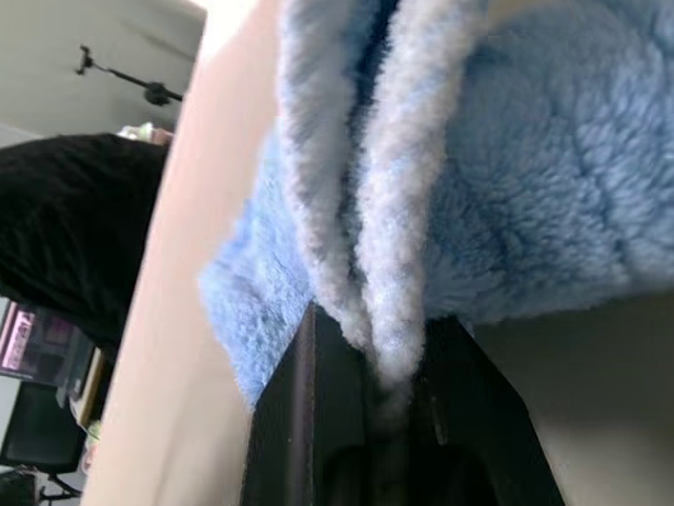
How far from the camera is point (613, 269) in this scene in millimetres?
69

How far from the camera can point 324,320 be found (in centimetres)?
6.7

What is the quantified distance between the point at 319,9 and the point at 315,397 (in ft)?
0.153

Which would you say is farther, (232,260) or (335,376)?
(232,260)

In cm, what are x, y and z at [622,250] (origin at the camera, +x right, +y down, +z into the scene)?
(3.8, 0.0, 6.7)

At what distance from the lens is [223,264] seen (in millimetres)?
130

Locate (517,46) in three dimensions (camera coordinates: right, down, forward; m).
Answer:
(0.025, -0.028, 0.070)

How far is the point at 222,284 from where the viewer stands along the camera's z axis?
0.126 meters

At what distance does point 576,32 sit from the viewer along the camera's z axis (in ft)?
0.221

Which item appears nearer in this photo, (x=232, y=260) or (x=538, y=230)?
(x=538, y=230)

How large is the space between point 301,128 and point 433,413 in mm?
38

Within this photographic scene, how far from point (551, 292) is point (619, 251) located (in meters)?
0.011

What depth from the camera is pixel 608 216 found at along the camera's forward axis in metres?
0.067

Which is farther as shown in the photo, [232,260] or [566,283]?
[232,260]

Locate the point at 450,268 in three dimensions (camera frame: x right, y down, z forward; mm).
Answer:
(16, 2, 73)

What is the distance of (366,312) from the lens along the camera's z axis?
65 millimetres

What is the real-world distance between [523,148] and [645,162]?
0.048 ft

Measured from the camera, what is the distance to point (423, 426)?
0.202 feet

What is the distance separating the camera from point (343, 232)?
2.51 inches
